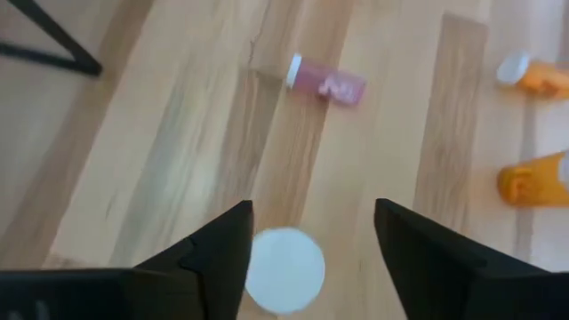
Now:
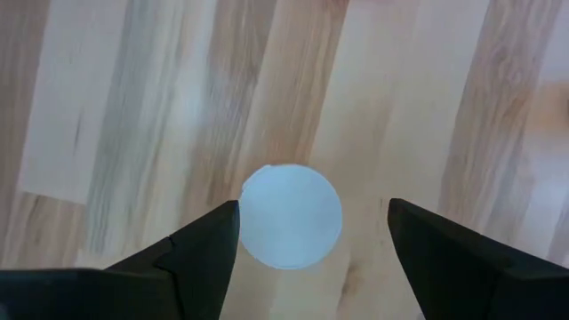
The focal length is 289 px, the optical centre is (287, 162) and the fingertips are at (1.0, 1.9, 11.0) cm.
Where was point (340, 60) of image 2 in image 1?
[322, 153]
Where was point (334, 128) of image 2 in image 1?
[319, 202]
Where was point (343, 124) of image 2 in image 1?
[326, 199]
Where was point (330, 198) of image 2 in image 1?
[315, 256]
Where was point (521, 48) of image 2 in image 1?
[455, 144]
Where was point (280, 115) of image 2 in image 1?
[276, 192]
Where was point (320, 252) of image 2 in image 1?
[307, 299]
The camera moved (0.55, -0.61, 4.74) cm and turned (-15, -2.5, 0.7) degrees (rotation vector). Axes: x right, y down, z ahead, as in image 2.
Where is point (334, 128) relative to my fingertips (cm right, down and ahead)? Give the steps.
In image 1: (319, 202)
Lens distortion: small
With the camera's turn undone = (319, 202) rotated by (15, 2.5, -0.7) degrees = (332, 125)
Disparity in y = 125 - 128 = -3 px, too small to triangulate
Estimated depth ≈ 18.7 cm
Right of the camera = (x - centre x) * depth / focal length = (334 - 287) * 18.7 / 289 = 3.0 cm
Down from the camera = (y - centre y) * depth / focal length = (128 - 162) * 18.7 / 289 = -2.2 cm
Offset = (right, down, depth) - fingertips = (3.0, -2.2, 18.7) - (1.0, 1.9, 11.0) = (2.0, -4.1, 7.7) cm
Between the fingers? no
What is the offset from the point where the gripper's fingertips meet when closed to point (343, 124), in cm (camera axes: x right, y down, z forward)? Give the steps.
In image 1: (326, 199)
Lens distortion: small
With the camera's turn undone = (326, 199) rotated by (15, 2.5, -0.7) degrees = (339, 122)
Disparity in x = 339 - 343 = -4 px, too small to triangulate
Estimated depth ≈ 18.7 cm
Right of the camera = (x - centre x) * depth / focal length = (343 - 287) * 18.7 / 289 = 3.6 cm
Down from the camera = (y - centre y) * depth / focal length = (124 - 162) * 18.7 / 289 = -2.5 cm
Offset = (right, down, depth) - fingertips = (3.6, -2.5, 18.7) - (1.0, 1.9, 11.0) = (2.6, -4.4, 7.7) cm
Between the fingers? no
